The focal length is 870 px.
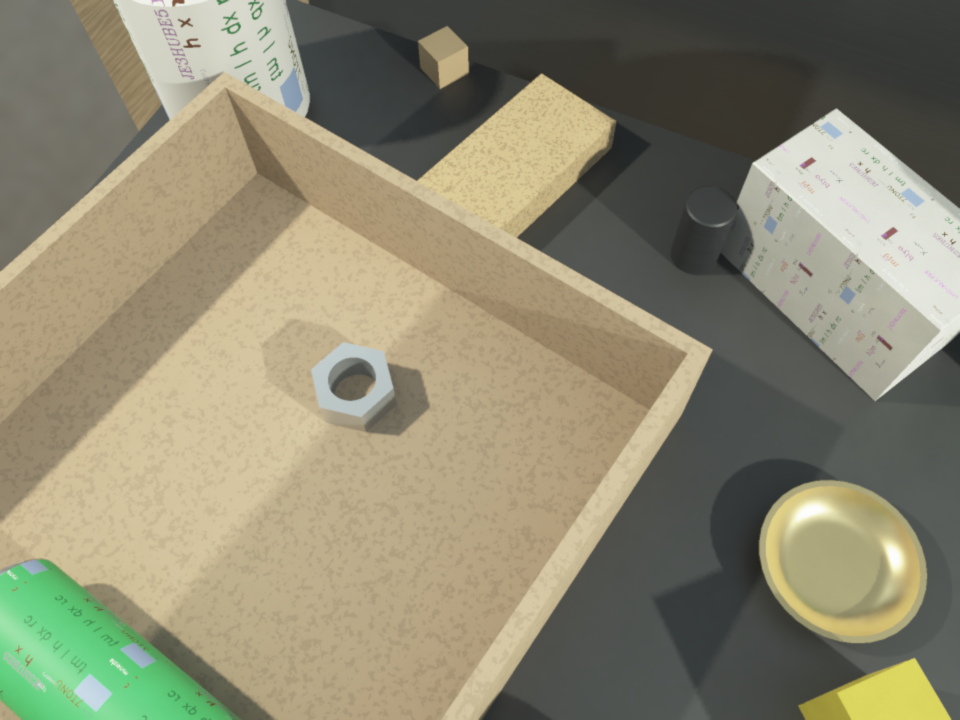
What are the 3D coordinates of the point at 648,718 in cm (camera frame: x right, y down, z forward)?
(7.6, 16.2, 39.5)

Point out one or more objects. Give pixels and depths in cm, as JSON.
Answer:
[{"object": "block", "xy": [443, 57], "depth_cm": 55.1}, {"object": "bowl", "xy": [843, 561], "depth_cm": 42.2}]

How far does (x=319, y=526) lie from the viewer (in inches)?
17.12

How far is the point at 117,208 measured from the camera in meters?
0.452

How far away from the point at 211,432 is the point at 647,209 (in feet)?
0.921

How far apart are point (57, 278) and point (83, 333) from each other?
0.153 feet

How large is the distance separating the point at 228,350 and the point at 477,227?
0.158 meters

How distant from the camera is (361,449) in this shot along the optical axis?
1.487 ft

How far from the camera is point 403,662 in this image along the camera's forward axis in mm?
405

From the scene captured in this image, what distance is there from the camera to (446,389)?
468 millimetres

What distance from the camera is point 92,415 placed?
0.464m

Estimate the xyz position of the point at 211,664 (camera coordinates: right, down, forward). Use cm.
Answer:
(-12.5, 14.1, 40.6)

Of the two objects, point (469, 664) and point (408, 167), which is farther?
point (408, 167)

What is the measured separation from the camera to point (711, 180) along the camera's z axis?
533 mm

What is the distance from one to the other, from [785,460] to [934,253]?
0.403 ft

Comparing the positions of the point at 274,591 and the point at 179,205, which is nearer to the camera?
the point at 274,591

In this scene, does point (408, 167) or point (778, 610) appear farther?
point (408, 167)

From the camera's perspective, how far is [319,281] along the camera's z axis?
1.641 ft
